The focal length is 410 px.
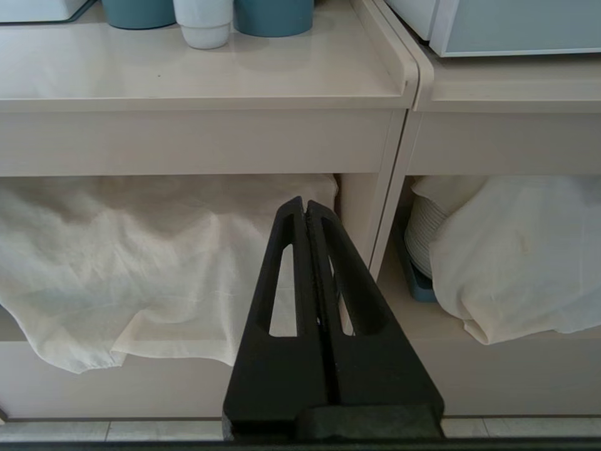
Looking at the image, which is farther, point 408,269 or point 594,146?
point 408,269

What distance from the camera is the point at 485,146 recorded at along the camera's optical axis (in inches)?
19.43

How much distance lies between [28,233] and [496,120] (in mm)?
769

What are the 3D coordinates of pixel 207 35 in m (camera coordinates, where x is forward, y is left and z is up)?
(0.511, 0.118, 0.242)

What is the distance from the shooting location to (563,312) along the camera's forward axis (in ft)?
2.657

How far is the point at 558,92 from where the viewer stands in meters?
0.469

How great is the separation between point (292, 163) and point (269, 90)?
91 mm

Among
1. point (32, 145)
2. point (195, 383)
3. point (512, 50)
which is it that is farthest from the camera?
point (195, 383)

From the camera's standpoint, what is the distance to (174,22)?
0.597 meters

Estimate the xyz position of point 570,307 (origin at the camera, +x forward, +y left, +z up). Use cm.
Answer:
(80.7, -50.9, -15.6)

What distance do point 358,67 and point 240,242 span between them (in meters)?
0.356

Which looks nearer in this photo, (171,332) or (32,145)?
(32,145)

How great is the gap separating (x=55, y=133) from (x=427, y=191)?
0.598 metres

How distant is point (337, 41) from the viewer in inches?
21.99

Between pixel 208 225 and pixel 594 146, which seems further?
pixel 208 225

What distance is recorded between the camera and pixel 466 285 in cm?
80.1

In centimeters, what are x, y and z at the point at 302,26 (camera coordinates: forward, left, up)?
(57.5, -0.2, 27.9)

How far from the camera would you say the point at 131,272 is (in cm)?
73.2

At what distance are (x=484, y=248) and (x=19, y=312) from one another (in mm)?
857

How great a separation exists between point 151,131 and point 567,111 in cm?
45.5

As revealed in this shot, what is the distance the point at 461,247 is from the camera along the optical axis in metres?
0.739

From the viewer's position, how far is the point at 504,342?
817 millimetres

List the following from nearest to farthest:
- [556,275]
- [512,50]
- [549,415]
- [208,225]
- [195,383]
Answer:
1. [512,50]
2. [208,225]
3. [556,275]
4. [195,383]
5. [549,415]
